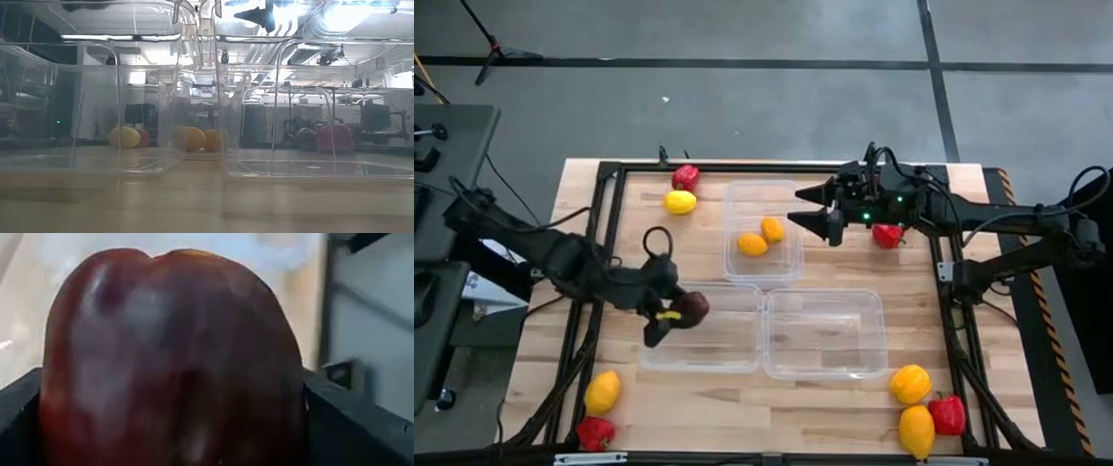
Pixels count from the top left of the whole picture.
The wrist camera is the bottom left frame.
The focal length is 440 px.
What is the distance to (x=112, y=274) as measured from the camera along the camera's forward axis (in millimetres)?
87

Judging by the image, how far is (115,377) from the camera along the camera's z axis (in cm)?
7.9

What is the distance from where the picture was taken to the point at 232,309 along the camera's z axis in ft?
0.293

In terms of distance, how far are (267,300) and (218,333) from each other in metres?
0.018

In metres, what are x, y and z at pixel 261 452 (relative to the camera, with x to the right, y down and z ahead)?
(0.010, 0.019, 0.089)

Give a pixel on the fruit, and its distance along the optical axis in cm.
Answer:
[165, 393], 8.0 cm

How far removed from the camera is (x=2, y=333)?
0.323 metres

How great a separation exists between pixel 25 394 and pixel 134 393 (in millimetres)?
24

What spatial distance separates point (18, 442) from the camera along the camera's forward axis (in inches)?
2.97

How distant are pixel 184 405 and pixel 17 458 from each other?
31mm

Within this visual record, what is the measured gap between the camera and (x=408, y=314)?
2236 mm

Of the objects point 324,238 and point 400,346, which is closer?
point 324,238

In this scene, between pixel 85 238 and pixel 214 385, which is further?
pixel 85 238

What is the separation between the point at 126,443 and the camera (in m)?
0.079

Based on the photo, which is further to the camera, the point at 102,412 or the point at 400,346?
the point at 400,346

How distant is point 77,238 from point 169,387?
13.36 inches

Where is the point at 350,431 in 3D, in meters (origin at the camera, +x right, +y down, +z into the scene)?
(0.024, 0.014, 0.082)

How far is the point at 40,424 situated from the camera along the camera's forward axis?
0.274 feet
